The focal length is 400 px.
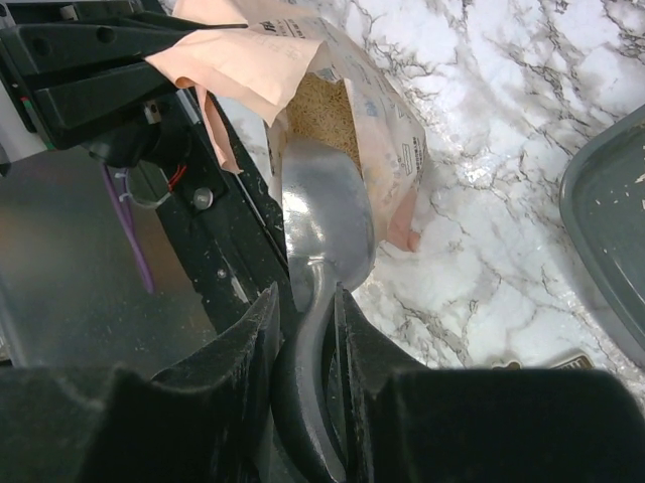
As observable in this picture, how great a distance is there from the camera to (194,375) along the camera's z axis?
72mm

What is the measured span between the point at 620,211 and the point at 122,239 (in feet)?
1.971

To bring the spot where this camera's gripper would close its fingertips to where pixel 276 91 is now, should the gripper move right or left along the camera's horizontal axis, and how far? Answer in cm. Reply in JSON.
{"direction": "left", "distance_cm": 1.9}

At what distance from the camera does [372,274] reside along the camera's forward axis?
436 mm

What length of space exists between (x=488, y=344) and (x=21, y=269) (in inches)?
28.12

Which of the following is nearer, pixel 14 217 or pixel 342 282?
pixel 342 282

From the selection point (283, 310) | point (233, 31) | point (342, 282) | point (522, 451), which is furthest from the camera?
point (283, 310)

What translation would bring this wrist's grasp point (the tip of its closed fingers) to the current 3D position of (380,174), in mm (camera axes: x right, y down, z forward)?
(44, -67, 125)

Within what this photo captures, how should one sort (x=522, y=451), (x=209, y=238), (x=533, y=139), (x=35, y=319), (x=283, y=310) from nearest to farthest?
(x=522, y=451) < (x=533, y=139) < (x=283, y=310) < (x=209, y=238) < (x=35, y=319)

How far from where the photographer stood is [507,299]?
38.6cm

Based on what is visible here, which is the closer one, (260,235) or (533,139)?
(533,139)

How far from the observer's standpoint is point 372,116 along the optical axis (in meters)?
0.271

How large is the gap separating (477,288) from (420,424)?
38.7cm

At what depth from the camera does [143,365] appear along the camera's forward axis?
54.3 cm

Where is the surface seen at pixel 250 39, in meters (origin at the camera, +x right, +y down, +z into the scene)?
(-0.041, -0.111, 0.213)

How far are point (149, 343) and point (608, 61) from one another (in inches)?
24.31

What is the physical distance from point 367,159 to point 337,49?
0.098 m

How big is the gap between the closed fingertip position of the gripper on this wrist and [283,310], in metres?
0.333

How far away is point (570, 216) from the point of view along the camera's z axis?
0.316 meters

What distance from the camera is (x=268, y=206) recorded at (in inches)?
19.31

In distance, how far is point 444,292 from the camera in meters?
0.407

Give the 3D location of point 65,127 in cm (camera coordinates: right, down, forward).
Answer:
(-14.0, -6.3, 21.0)

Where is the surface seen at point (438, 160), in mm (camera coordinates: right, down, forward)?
(120, -88, 416)

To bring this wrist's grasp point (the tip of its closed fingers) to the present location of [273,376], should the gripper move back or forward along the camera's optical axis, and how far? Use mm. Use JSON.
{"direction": "back", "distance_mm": 37}

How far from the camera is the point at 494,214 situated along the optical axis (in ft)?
1.291

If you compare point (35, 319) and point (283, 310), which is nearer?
point (283, 310)

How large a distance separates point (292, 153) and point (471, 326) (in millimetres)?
297
